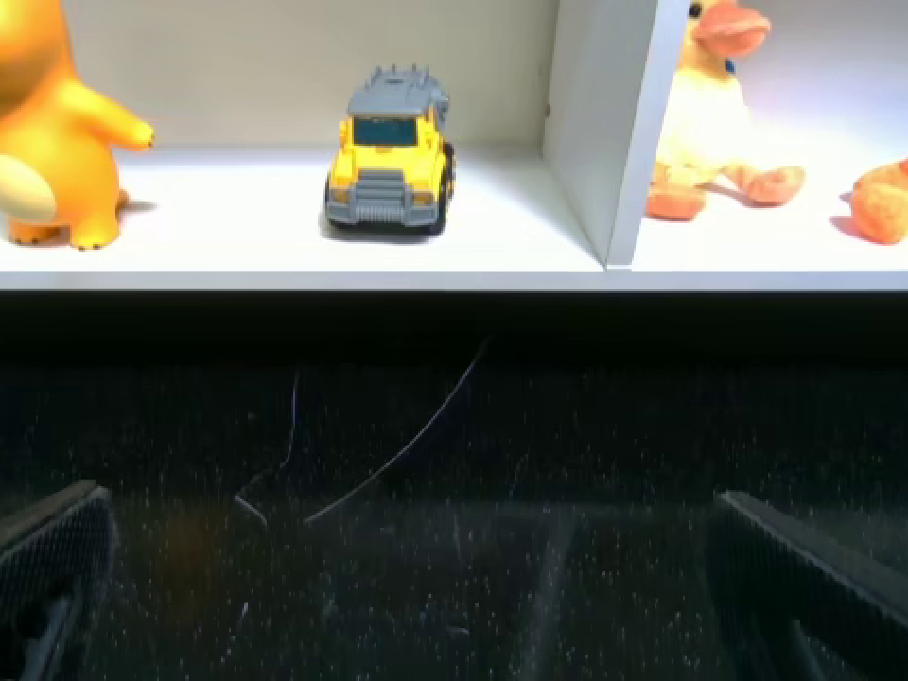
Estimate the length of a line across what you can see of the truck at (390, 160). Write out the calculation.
True span ≈ 8.4 cm
Edges: (386, 225), (396, 67)
Apparent span = √((396 − 386)² + (225 − 67)²) = 158 px
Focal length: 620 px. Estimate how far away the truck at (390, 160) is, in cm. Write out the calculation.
Depth = focal length × true span / apparent span = 620 × 8.4 / 158 = 33.0 cm
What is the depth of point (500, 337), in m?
0.42
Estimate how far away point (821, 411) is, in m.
0.35
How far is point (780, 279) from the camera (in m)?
0.30
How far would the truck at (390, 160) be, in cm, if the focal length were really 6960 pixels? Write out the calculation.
Depth = focal length × true span / apparent span = 6960 × 8.4 / 158 = 370.0 cm
